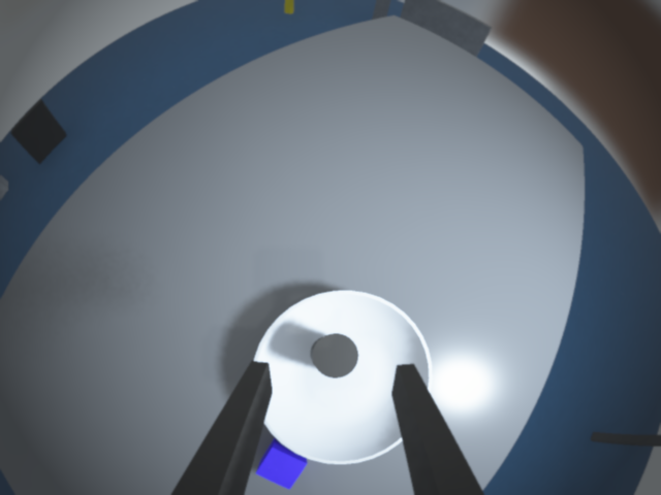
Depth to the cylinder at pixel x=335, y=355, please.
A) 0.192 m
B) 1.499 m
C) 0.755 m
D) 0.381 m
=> A
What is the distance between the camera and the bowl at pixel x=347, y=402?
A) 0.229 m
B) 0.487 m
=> A
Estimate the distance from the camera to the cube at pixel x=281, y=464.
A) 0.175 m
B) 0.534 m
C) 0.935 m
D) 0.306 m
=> A
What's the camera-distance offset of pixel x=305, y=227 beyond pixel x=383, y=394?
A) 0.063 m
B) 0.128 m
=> A
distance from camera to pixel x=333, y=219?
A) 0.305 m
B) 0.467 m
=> A
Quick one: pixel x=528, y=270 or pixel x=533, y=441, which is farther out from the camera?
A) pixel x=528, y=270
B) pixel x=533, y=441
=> B
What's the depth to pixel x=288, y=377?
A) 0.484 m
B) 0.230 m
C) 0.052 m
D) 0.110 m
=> B
